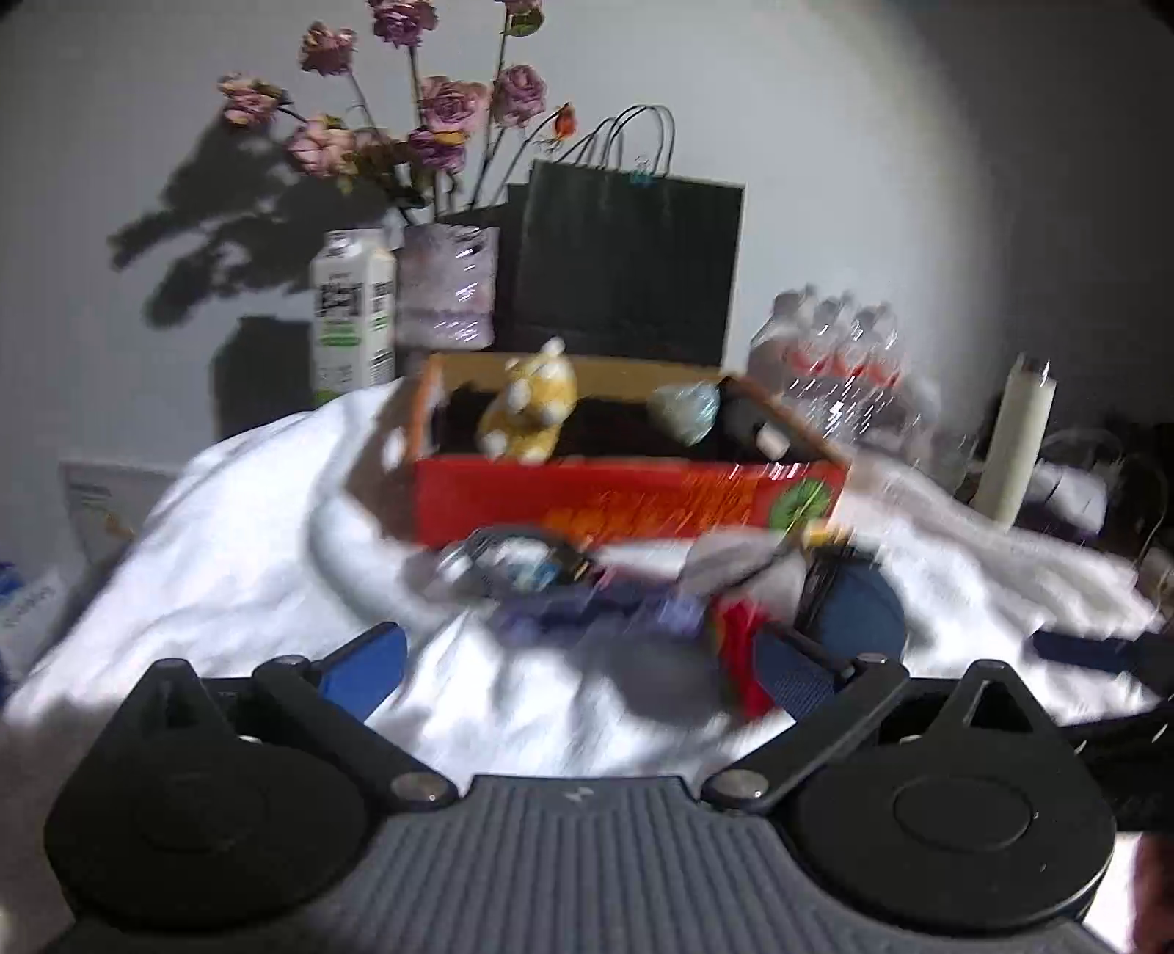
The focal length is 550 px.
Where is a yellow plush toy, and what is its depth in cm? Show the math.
Location: (523, 419)
Endpoints: (503, 388), (566, 418)
Span in the image = √((566 - 503)² + (418 - 388)²) = 70 px
Real span ≈ 4.9 cm
Distance from the camera = focal length · real span / span in the image = 550 · 4.9 / 70 = 38.5 cm
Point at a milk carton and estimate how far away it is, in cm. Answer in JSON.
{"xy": [352, 273], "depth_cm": 50.6}
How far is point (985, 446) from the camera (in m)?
0.741
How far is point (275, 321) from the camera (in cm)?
68.3
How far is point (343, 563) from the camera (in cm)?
31.3
